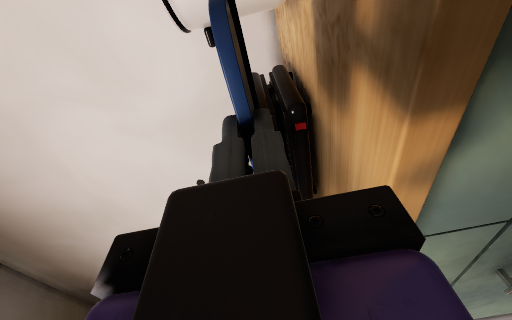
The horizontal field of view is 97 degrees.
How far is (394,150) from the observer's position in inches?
6.70

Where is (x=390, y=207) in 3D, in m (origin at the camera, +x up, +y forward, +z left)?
(-0.014, 0.066, -0.039)

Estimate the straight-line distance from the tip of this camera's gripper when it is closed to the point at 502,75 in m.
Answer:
0.188

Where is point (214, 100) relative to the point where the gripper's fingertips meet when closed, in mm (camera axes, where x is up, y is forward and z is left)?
(179, 610, 136)

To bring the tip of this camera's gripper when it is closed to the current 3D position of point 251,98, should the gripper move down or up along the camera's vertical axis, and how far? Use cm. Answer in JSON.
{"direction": "up", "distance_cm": 4.6}

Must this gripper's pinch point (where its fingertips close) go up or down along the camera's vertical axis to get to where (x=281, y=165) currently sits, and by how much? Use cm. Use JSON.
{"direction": "down", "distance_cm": 2.4}

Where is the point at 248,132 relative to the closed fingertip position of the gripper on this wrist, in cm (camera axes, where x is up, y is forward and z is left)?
(-0.4, -1.6, 0.0)

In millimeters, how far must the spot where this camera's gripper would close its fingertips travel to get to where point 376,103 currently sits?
106

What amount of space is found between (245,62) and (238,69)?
126mm

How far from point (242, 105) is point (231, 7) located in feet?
0.400

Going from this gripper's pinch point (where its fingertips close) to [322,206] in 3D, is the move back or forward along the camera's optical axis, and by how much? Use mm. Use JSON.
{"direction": "back", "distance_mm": 86}

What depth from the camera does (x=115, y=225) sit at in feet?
3.807

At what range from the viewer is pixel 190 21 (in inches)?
13.94

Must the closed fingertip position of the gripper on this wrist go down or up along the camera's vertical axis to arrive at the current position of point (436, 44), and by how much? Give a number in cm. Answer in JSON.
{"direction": "up", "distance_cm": 3.9}

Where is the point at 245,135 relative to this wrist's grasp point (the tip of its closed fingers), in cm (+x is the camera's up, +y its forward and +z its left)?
(-0.6, -1.5, 0.2)

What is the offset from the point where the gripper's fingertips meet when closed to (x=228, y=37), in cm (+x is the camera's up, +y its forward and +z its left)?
(3.8, -4.7, 0.9)

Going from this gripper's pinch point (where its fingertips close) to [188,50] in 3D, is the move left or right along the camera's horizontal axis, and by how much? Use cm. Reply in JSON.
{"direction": "left", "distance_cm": 19.2}

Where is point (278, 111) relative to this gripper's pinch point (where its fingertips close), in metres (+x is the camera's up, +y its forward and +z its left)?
(0.084, 0.336, -0.053)

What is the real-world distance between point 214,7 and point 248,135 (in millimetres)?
68

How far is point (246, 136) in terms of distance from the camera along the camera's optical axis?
0.143 meters
